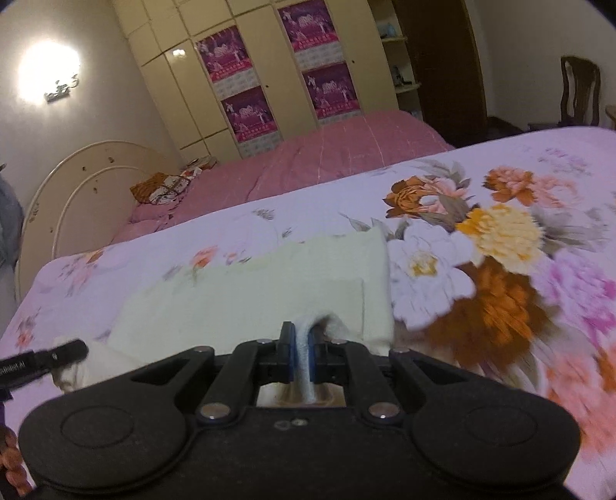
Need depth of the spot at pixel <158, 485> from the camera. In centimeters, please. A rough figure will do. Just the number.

3

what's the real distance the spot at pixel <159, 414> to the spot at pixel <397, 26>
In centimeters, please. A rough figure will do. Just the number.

307

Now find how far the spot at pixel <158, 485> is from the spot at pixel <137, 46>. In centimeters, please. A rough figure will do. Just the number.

295

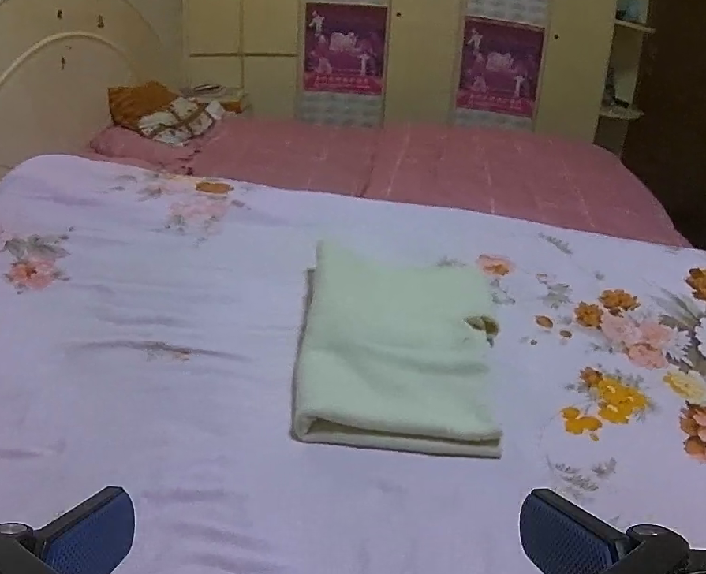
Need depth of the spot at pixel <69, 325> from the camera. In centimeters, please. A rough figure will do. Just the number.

53

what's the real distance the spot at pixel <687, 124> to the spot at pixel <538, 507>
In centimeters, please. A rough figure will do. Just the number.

359

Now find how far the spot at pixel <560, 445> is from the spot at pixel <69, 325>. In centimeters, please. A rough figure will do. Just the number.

47

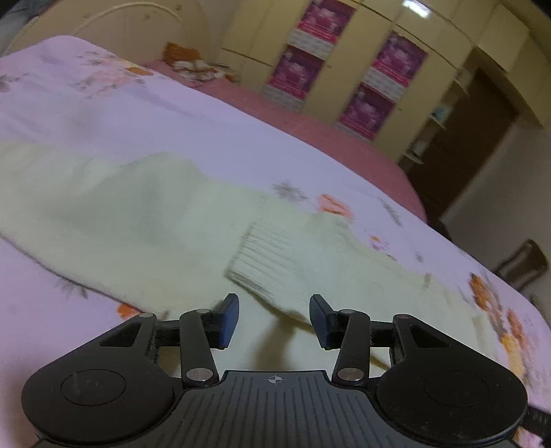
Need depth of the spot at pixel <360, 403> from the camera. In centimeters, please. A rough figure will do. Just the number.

5

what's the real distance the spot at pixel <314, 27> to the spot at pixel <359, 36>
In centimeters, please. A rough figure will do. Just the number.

39

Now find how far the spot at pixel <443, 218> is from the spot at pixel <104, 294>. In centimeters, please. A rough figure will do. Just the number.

365

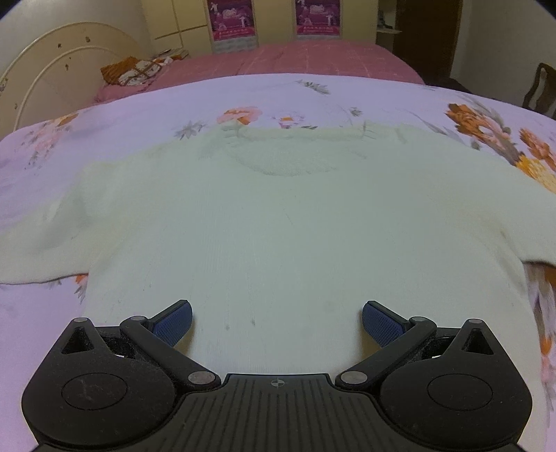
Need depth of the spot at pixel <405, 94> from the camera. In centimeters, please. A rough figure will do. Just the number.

32

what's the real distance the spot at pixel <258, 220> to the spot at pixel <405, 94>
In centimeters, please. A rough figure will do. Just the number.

33

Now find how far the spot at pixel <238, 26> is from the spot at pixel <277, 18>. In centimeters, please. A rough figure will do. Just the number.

34

